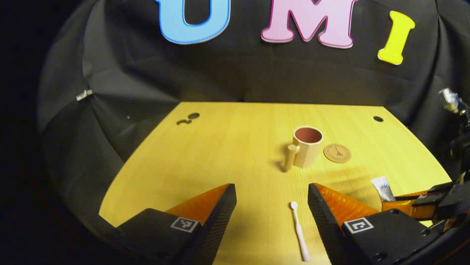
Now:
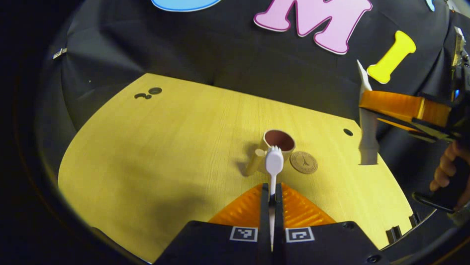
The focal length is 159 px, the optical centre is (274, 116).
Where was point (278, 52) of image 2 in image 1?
[292, 60]
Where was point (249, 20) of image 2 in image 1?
[258, 38]
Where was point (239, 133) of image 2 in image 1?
[275, 138]
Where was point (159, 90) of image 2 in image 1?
[197, 114]
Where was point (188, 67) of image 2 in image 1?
[217, 89]
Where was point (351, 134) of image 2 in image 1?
[382, 120]
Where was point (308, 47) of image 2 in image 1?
[317, 48]
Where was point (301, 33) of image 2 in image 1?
[306, 38]
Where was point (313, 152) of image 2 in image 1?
[345, 142]
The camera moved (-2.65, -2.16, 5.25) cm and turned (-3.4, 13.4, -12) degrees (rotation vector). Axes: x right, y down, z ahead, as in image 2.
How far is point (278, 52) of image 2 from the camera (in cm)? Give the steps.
In image 1: (292, 60)
Lens distortion: too large to triangulate
Estimated depth ≈ 51.6 cm
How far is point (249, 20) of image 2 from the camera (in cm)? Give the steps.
In image 1: (258, 38)
Lens distortion: too large to triangulate
Estimated depth ≈ 41.5 cm
